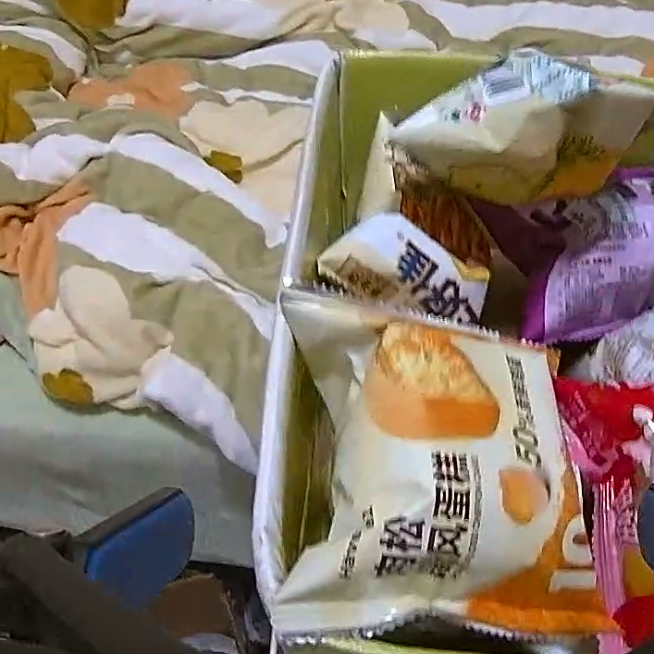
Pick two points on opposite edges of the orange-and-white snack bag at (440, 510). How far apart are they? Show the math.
Real size ≈ 8.3 cm
Edge pixels: (440, 321), (441, 619)
Size in pixels = √((441 − 440)² + (619 − 321)²) = 298 px
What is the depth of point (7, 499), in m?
0.63
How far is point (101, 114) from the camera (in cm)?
72.6
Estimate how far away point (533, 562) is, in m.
0.17
